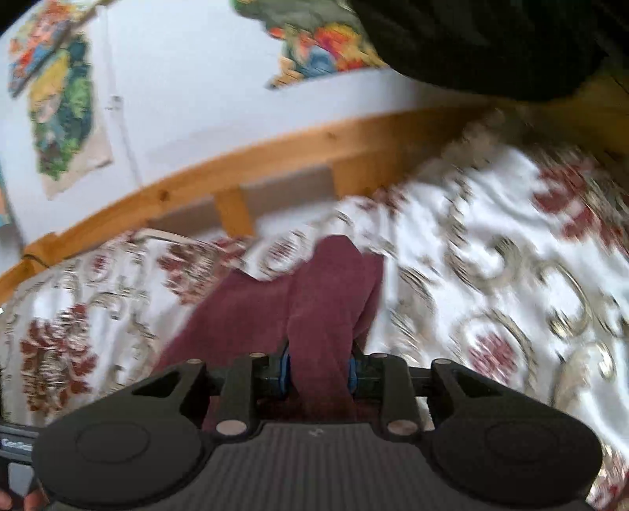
Depth of the surface at (488, 306) from the viewer? Use meters.

The surface at (488, 306) sits about 0.204 m away.

The surface at (488, 306) is how far from the surface at (74, 327)? Use meters.

~0.519 m

Depth to the surface at (74, 327), please. Use meters.

It's roughly 0.323 m from the lens.

How far is it from the surface at (93, 302) over to the surface at (518, 168)? Use meters.

~0.587 m

